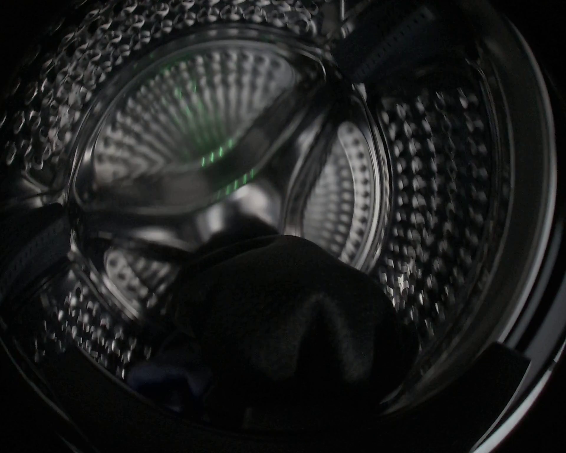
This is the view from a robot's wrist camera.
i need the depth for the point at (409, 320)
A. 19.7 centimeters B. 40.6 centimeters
A
